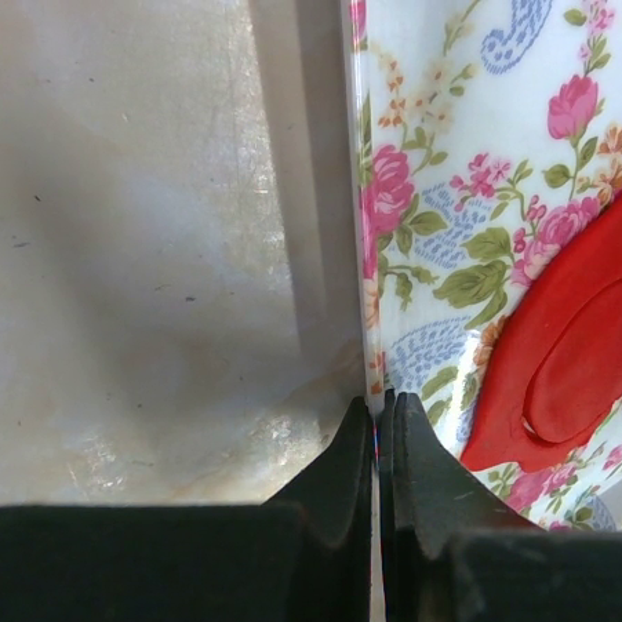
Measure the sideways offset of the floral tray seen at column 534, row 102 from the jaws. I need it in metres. Right by 0.031 m
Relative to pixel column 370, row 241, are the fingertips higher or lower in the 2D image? Lower
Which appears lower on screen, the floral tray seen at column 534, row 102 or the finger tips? The finger tips
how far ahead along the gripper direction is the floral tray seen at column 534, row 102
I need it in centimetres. 3.8 cm
